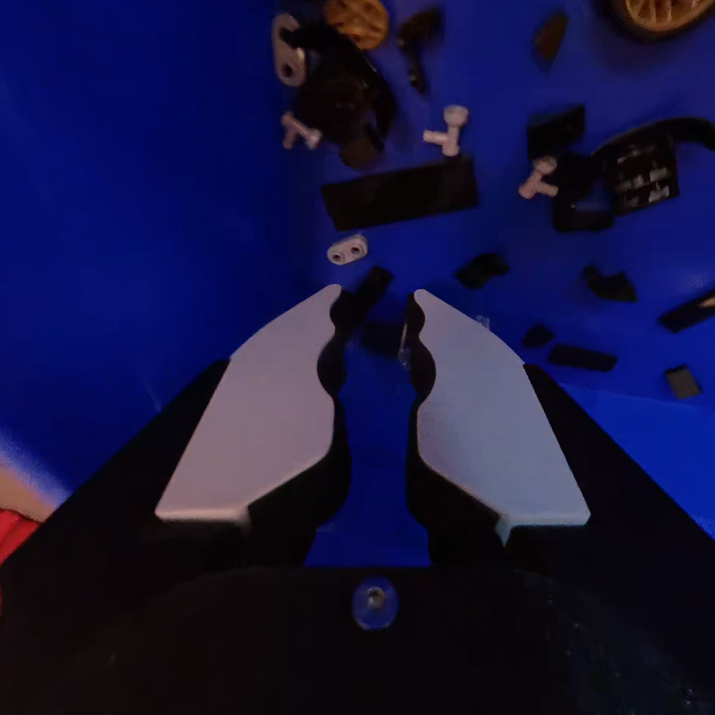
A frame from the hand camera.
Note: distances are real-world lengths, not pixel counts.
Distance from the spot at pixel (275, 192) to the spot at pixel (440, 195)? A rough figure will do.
About 0.05 m.
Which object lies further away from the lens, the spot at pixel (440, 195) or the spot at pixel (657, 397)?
The spot at pixel (657, 397).
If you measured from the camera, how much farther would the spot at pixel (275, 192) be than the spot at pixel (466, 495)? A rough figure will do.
About 0.06 m.
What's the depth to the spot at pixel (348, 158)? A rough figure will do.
About 0.12 m.
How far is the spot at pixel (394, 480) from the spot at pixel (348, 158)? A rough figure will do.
About 0.11 m.
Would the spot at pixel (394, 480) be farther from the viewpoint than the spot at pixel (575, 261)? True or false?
True.
